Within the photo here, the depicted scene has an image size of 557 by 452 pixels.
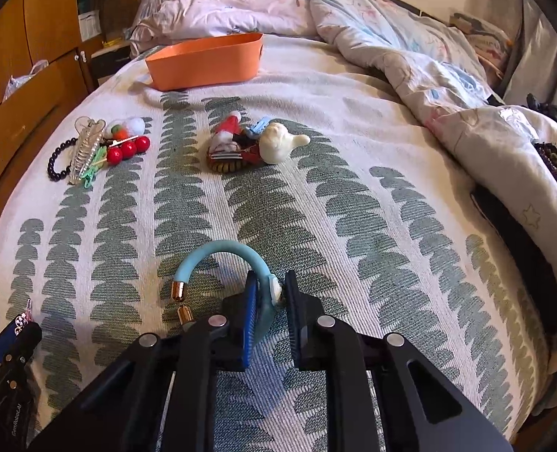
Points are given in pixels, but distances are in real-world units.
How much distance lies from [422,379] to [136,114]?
1.288 ft

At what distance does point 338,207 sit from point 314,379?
11.5 centimetres

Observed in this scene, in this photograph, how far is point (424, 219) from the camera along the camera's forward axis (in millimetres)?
169

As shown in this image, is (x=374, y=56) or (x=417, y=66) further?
(x=374, y=56)

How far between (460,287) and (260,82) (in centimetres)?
37.8

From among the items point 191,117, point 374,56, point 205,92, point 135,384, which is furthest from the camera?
point 374,56

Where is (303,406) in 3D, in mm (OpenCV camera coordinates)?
(14, 98, 94)

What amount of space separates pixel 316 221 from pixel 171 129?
21.7 centimetres

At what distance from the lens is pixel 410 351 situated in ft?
0.180

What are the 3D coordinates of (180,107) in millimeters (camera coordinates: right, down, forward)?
(-131, -160, 259)

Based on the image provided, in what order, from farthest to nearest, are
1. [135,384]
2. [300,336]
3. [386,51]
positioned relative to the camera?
[386,51], [300,336], [135,384]

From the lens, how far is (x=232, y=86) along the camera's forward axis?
307 mm

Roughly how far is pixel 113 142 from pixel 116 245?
0.123 m

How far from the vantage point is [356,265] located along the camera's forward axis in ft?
0.452

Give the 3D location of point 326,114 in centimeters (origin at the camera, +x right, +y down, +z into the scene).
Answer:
(6.1, -13.9, 25.7)

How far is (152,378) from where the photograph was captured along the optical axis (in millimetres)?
47

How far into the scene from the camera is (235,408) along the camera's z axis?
95 millimetres

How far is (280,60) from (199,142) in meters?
0.349

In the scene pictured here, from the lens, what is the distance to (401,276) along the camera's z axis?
0.136m

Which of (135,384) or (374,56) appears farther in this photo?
(374,56)

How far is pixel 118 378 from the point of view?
4.2 cm

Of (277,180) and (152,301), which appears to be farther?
(277,180)

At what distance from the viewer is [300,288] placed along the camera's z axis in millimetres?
128
